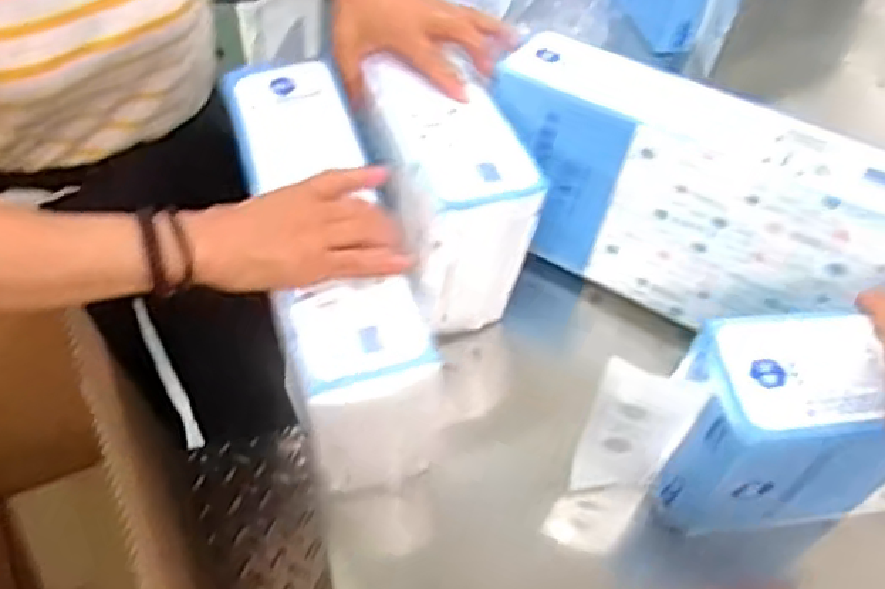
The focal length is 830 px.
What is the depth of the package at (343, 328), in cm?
66.4
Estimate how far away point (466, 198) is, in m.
0.645
